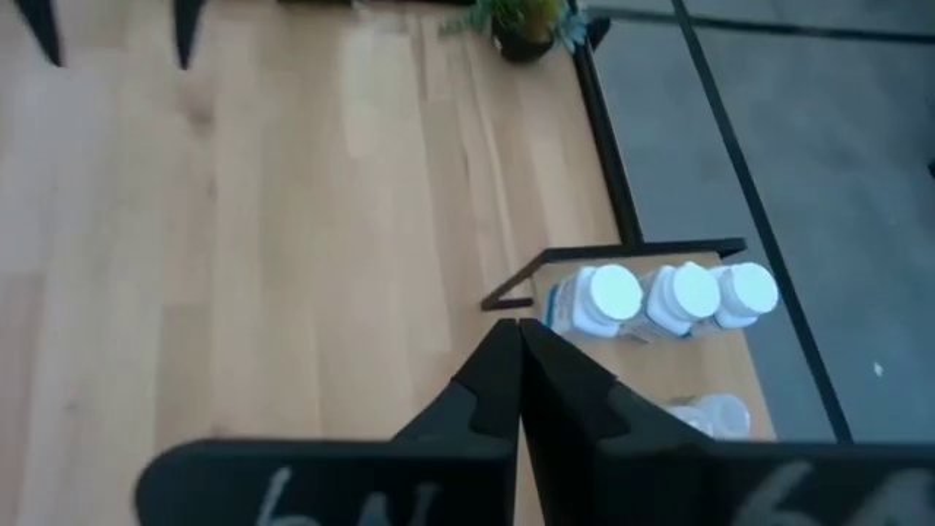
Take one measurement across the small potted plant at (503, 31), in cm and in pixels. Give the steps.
True size ≈ 19.5 cm
Opposite edges: (441, 31), (586, 31)
Size in the image = 586 - 441 = 145 px
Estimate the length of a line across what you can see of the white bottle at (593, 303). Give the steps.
True size ≈ 4.9 cm
Opposite edges: (593, 268), (593, 336)
Size in the image = 336 - 268 = 68 px
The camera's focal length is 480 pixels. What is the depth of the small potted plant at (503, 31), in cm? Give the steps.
Depth = focal length · true size / size in the image = 480 · 19.5 / 145 = 64.6 cm
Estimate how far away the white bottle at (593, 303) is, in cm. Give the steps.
Depth = focal length · true size / size in the image = 480 · 4.9 / 68 = 34.6 cm
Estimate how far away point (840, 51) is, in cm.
233.0
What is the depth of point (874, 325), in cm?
181.0
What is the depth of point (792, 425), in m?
1.566
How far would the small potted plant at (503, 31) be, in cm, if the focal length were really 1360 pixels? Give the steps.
Depth = focal length · true size / size in the image = 1360 · 19.5 / 145 = 182.9 cm
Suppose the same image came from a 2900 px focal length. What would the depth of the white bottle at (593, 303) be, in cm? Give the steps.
Depth = focal length · true size / size in the image = 2900 · 4.9 / 68 = 209.0 cm
